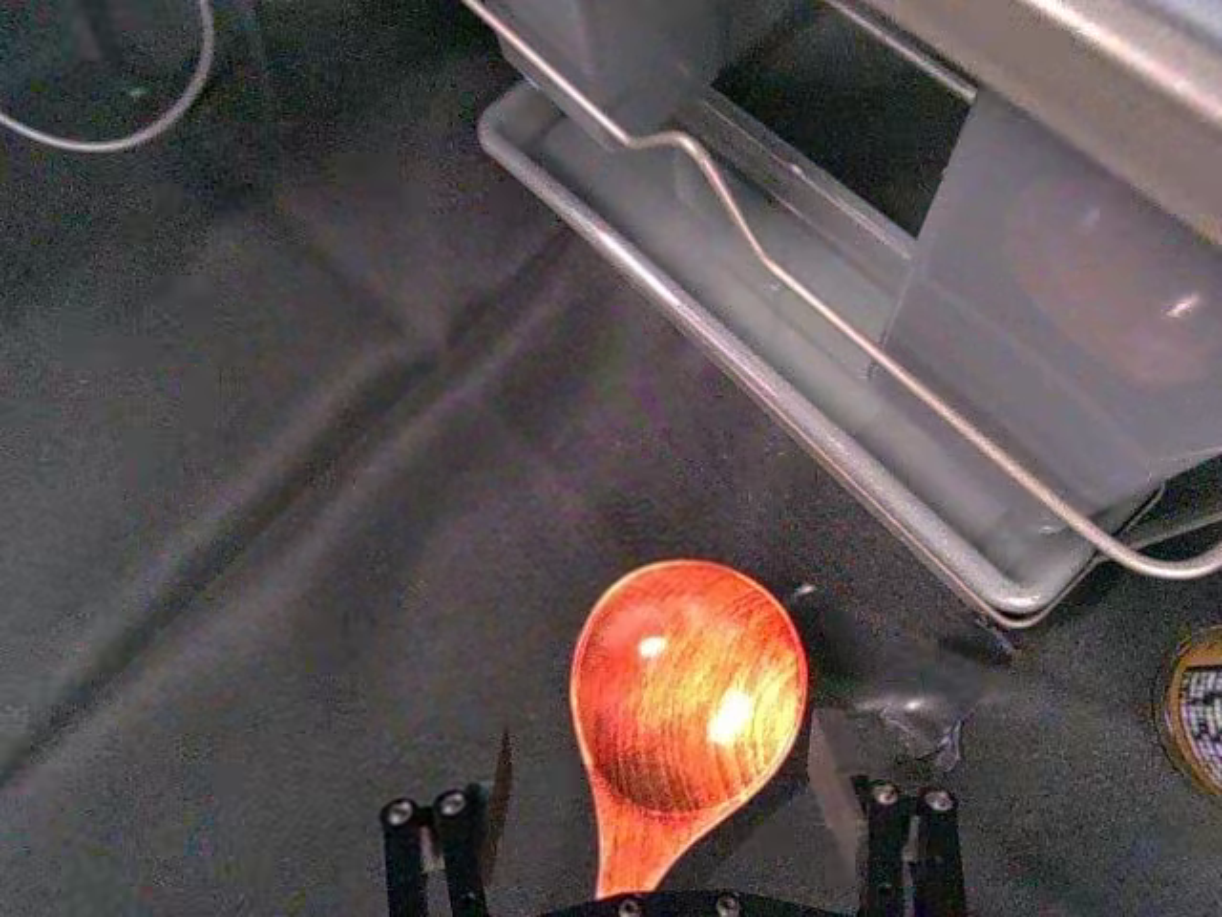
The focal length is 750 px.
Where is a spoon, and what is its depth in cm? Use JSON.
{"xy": [690, 660], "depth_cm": 20.2}
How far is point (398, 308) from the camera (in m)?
0.27
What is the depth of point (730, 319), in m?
0.24
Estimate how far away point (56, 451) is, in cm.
27.8
